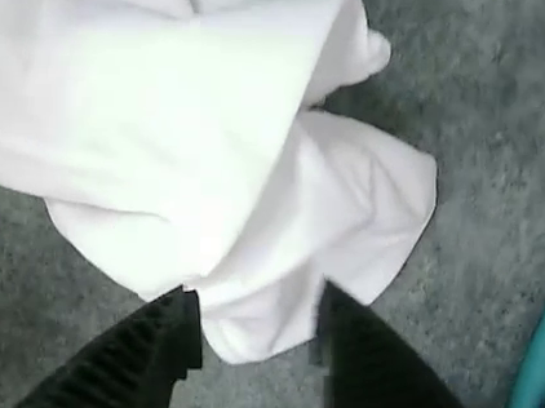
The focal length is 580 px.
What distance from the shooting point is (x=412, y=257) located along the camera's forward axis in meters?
0.23

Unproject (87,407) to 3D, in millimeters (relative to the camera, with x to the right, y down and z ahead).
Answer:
(-30, 33, 92)

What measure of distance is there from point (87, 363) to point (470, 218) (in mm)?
167

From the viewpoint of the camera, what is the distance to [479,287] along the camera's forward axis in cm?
23.7

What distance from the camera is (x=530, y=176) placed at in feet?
0.73

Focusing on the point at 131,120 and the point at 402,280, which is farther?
the point at 402,280

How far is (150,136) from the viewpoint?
15.6cm

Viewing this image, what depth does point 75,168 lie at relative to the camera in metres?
0.16

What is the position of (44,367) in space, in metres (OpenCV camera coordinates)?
(-0.100, 0.072, 0.251)

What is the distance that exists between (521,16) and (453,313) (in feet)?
0.37

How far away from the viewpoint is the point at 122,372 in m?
0.10

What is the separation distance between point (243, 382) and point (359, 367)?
0.516ft

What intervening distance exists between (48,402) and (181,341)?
0.04m

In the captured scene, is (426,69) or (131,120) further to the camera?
(426,69)

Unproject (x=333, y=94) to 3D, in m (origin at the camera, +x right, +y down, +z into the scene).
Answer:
(0.022, -0.039, 0.215)

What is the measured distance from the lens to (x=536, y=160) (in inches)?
8.74

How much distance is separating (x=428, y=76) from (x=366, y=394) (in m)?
0.14

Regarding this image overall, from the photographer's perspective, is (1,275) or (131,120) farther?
(1,275)

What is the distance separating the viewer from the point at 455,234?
0.23m

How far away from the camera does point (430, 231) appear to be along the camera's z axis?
0.23 metres

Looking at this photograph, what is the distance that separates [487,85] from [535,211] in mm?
51
